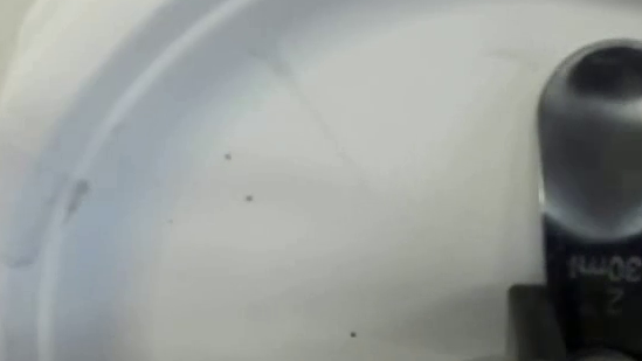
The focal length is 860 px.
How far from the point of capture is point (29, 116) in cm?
14.8

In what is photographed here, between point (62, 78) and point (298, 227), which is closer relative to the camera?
point (62, 78)

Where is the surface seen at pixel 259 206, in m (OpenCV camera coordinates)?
(-0.012, 0.005, 0.168)

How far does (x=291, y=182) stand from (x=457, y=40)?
0.136ft

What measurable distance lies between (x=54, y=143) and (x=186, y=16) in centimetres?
3.1

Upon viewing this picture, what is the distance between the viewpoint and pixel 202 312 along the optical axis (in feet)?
0.587

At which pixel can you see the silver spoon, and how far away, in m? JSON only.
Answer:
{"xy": [620, 141], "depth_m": 0.148}

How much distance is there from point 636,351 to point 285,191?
0.242 feet

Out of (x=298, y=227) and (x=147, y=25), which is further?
(x=298, y=227)

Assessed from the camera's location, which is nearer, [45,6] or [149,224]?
[45,6]

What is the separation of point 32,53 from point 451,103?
0.069 meters

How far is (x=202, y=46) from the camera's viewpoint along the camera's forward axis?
0.149m

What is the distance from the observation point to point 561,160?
0.151 meters

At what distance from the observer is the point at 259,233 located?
17.1 cm

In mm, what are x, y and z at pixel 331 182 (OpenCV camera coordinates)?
(2, 1, 165)

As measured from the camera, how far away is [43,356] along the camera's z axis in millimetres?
173

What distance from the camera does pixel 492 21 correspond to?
0.487 ft

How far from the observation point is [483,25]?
0.149 m
